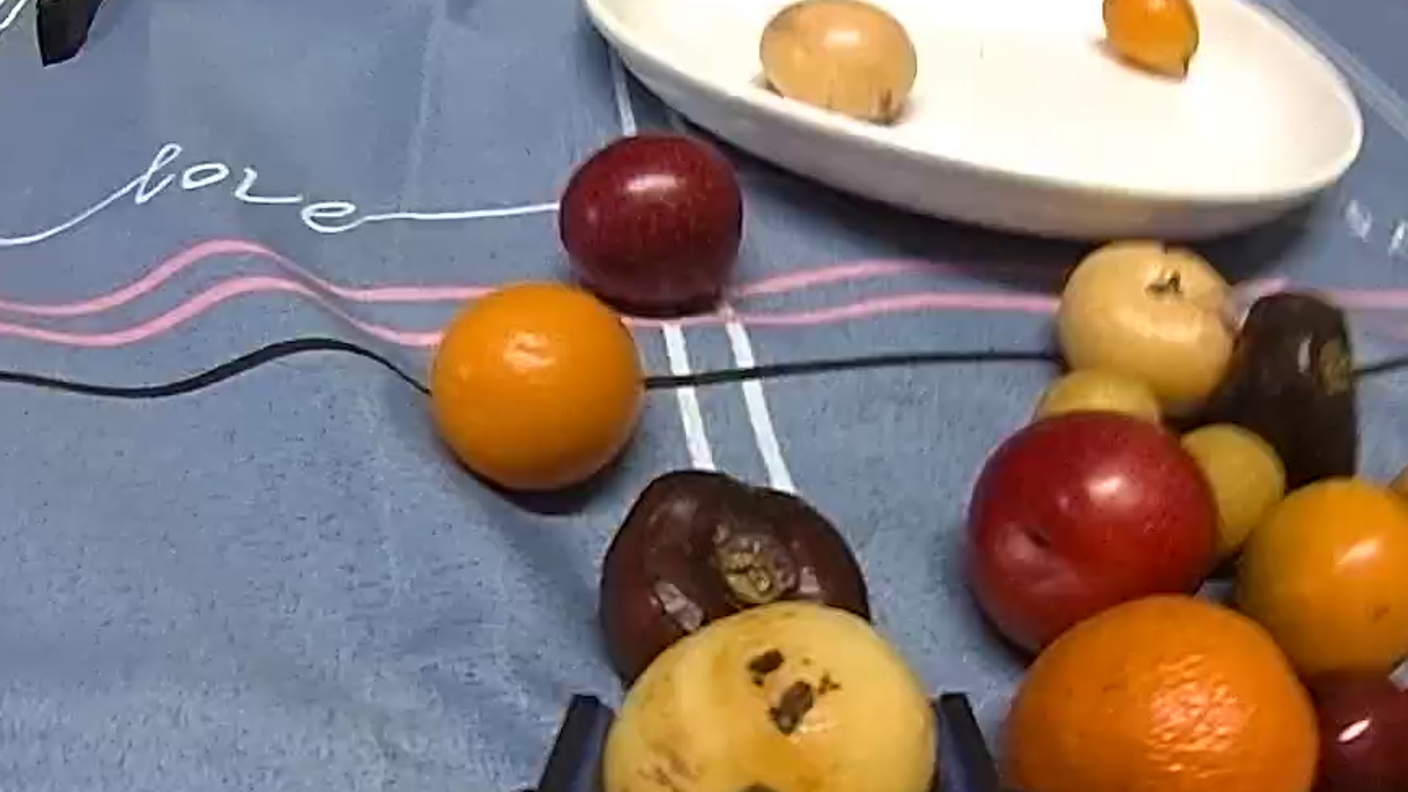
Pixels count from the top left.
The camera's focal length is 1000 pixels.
Input: As seen in the photo, which lies farther from the camera: the big orange near (1166, 721) or the small orange fruit near (534, 376)?
Output: The small orange fruit
Input: How far back from the lens is the white oval plate?
Output: 0.283 metres
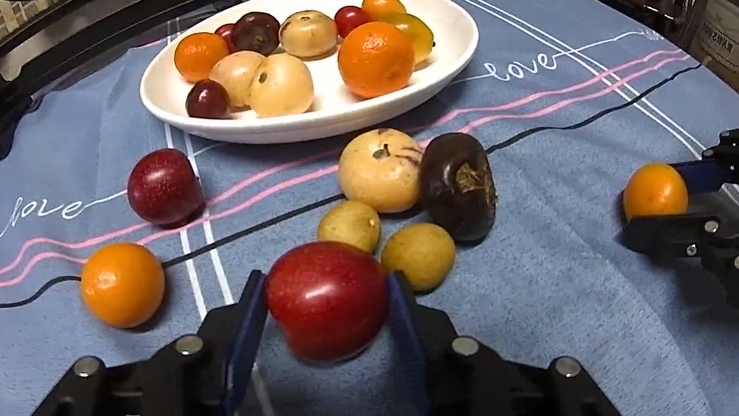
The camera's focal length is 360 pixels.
Input: As seen in the photo, which lies farther from the camera: the white oval ceramic plate or the dark purple wrinkled fruit near (455, 174)?
Output: The white oval ceramic plate
Input: How far back from the lens is the glossy round red fruit near (327, 291)?
Output: 0.102 metres
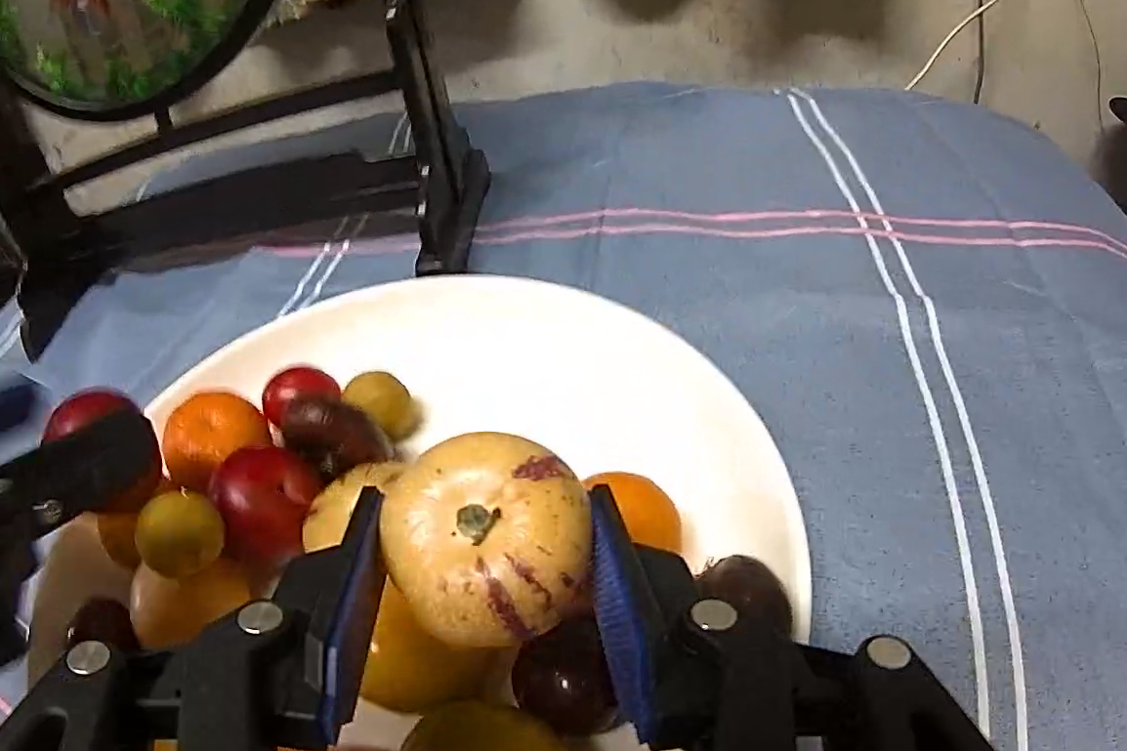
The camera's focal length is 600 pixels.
Input: As seen in the photo, which lies farther from the camera: the pale round fruit near (483, 530) or the white plate?
Output: The white plate
Input: How far back from the lens is the small red tomato near (261, 490)?
Output: 0.175 metres
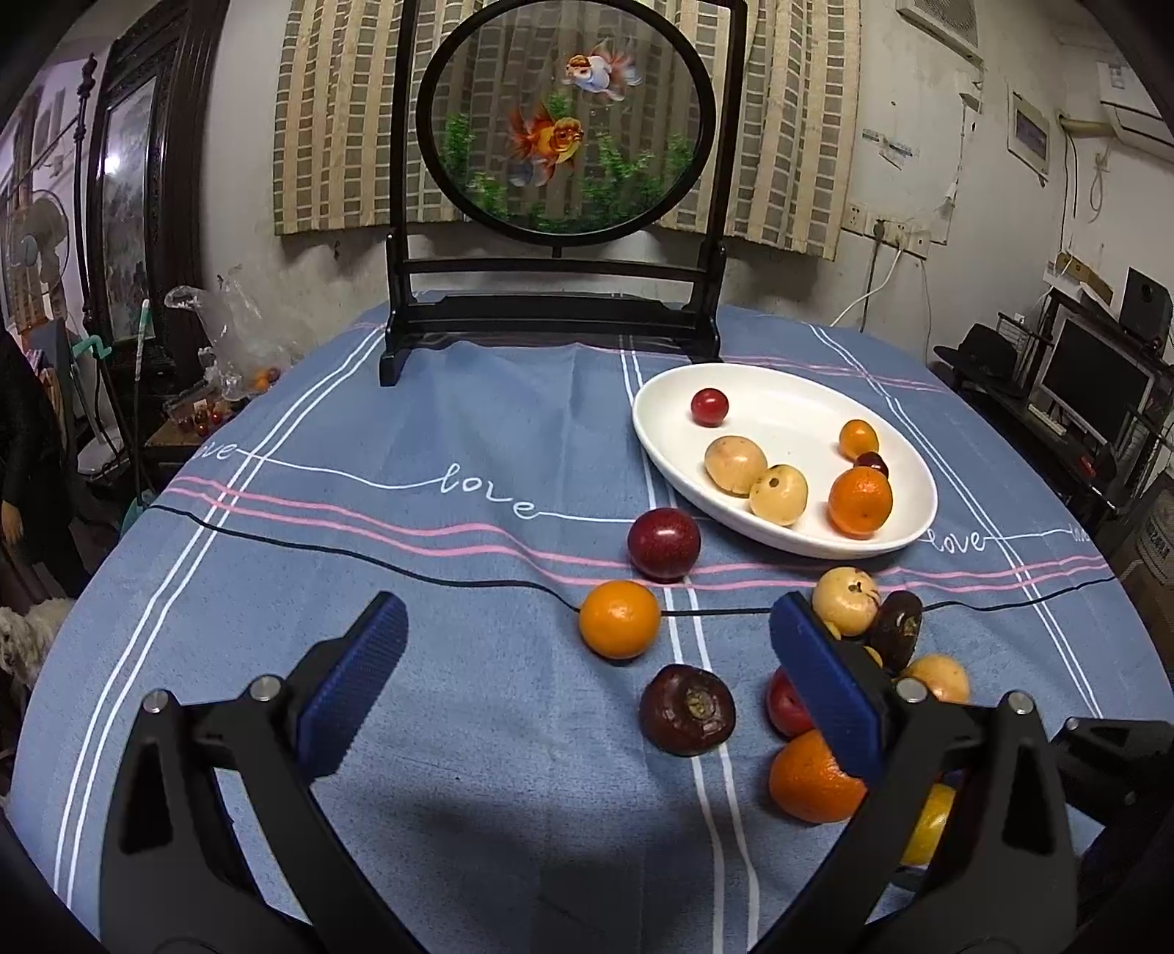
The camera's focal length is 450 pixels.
Input: How far back from the lens is the red fruit near (789, 713)?
Output: 0.156 metres
